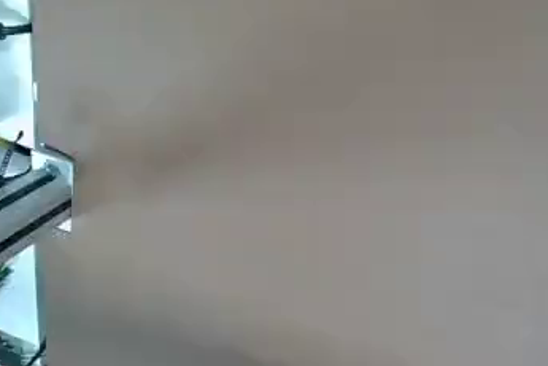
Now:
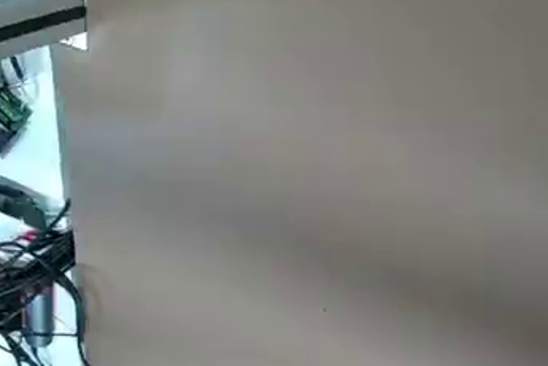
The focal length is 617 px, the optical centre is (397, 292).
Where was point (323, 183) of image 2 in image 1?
[286, 346]
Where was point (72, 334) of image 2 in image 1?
out of view
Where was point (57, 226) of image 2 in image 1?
out of view
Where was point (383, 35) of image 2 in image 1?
[340, 238]
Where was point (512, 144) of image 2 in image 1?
[452, 324]
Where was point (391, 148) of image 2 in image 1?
[347, 322]
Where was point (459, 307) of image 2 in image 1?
out of view
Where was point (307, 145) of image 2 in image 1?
[272, 315]
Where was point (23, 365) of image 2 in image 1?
out of view
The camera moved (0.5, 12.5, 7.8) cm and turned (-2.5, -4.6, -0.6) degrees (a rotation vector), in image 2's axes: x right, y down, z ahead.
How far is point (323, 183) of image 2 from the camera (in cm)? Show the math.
Match in image 1: (286, 346)
Lens distortion: small
With the camera's turn undone = (286, 346) rotated by (2.5, 4.6, 0.6) degrees = (336, 318)
Shift in y = 318 - 183 = 135 px
Pixels from centre = 318 - 292 = 26 px
Depth = (focal length · move down - pixels from centre · move ahead) / shift = (617 · 12.5 - 26 · 7.8) / 135 = (7712.5 - 202.8) / 135 = 7509.7 / 135 = 55.6 cm
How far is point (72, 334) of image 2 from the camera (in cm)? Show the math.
Match in image 1: out of view, so can't triangulate
Depth ≈ 78.3 cm
